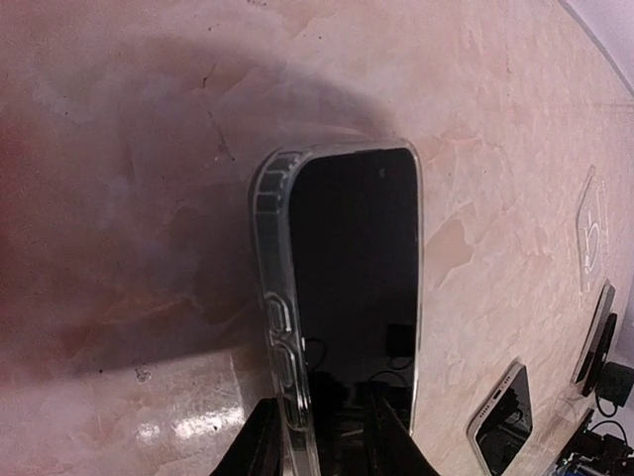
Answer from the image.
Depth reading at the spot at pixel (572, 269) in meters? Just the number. 0.266
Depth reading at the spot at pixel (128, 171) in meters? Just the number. 0.084
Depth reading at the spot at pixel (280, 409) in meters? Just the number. 0.097
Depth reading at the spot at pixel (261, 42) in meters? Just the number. 0.095
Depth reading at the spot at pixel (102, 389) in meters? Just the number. 0.088
